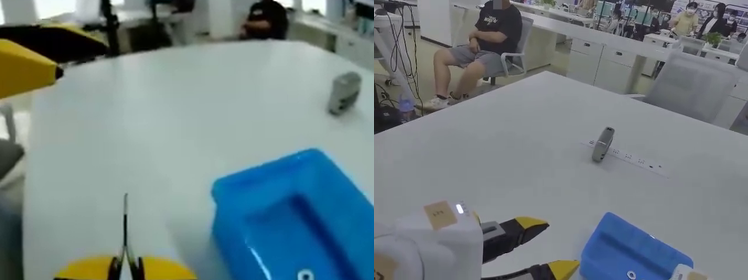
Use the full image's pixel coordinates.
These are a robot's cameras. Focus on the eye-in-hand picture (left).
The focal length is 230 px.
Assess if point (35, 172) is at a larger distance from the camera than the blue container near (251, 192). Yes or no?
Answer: yes
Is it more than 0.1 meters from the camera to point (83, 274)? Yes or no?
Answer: no
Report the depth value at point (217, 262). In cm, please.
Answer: approximately 16.8 centimeters
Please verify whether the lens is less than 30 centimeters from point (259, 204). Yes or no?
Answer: yes
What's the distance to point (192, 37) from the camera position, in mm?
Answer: approximately 2361 millimeters
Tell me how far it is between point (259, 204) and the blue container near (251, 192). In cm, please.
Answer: approximately 2.6 centimeters
